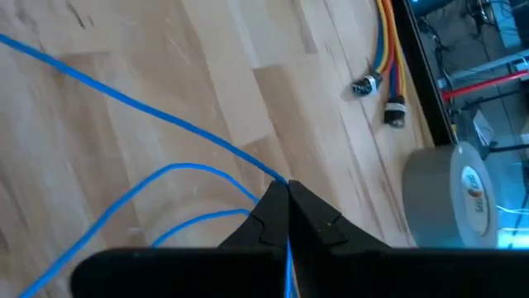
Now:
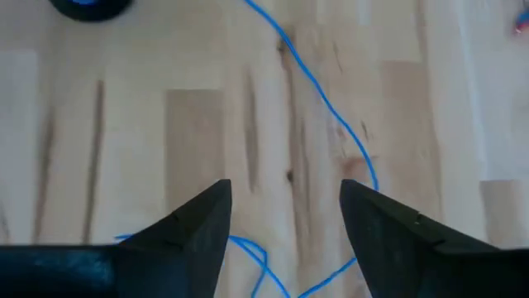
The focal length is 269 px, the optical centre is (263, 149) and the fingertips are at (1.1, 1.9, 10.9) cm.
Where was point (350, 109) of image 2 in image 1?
out of view
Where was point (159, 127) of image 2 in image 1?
out of view
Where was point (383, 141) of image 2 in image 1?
[111, 28]
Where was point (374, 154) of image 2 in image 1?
[98, 49]
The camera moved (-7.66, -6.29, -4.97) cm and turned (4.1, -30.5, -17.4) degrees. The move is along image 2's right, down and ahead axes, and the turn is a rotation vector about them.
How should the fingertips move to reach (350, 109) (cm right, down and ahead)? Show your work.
Same point in image 1: out of view, so can't triangulate
Estimated depth: about 22.1 cm
Right of the camera = (x - centre x) * depth / focal length = (350 - 263) * 22.1 / 269 = 7.1 cm
Down from the camera = (y - centre y) * depth / focal length = (109 - 149) * 22.1 / 269 = -3.3 cm
Offset = (right, down, depth) - fingertips = (7.1, -3.3, 22.1) - (1.1, 1.9, 10.9) = (6.0, -5.2, 11.2) cm
Between the fingers? no
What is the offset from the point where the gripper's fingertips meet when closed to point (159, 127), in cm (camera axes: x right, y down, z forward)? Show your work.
Same point in image 1: out of view, so can't triangulate
Estimated depth: about 19.7 cm
Right of the camera = (x - centre x) * depth / focal length = (159 - 263) * 19.7 / 269 = -7.6 cm
Down from the camera = (y - centre y) * depth / focal length = (127 - 149) * 19.7 / 269 = -1.6 cm
Offset = (right, down, depth) - fingertips = (-7.6, -1.6, 19.7) - (1.1, 1.9, 10.9) = (-8.7, -3.5, 8.8) cm
Between the fingers? no
